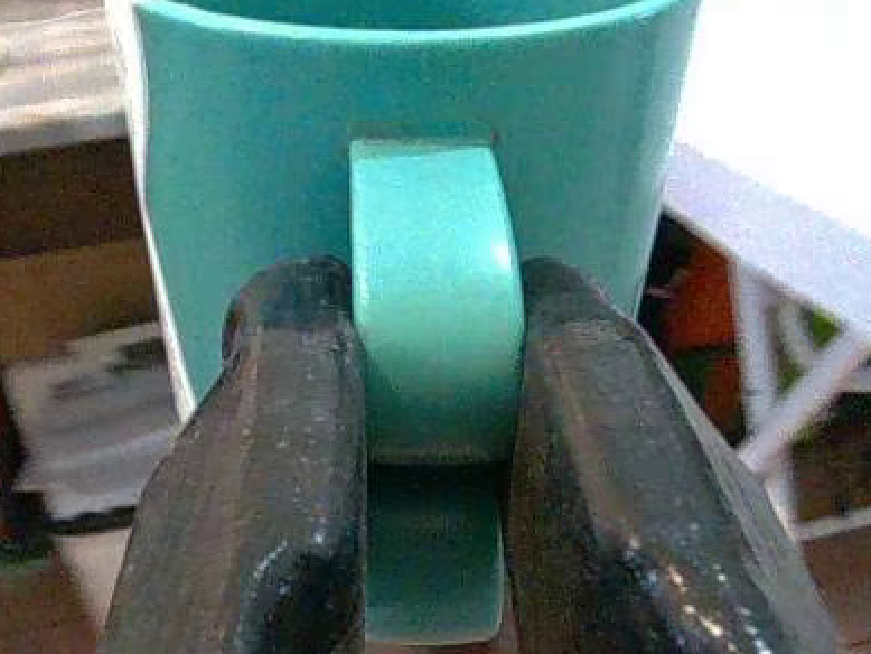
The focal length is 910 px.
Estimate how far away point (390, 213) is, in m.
0.083
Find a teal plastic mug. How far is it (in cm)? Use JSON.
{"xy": [518, 32], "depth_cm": 8.8}
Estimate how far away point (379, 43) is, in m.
0.086
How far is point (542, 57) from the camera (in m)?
0.089
